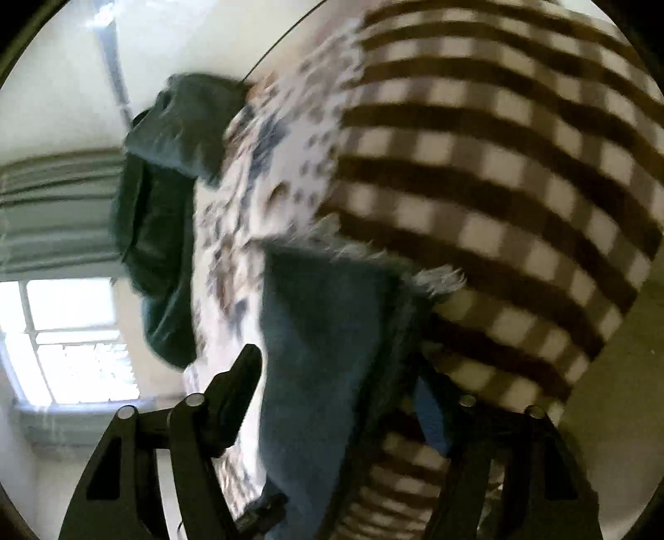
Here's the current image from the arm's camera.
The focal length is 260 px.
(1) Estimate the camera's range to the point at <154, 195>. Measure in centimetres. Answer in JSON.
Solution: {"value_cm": 58.1}
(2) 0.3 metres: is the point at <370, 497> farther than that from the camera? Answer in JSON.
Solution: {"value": false}
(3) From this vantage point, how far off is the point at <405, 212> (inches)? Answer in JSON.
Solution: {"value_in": 4.9}
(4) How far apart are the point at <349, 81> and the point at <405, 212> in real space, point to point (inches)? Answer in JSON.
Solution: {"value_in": 4.6}
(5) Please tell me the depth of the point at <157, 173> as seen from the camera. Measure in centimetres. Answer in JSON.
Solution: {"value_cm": 57.0}
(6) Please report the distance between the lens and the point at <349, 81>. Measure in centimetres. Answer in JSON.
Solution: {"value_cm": 15.1}
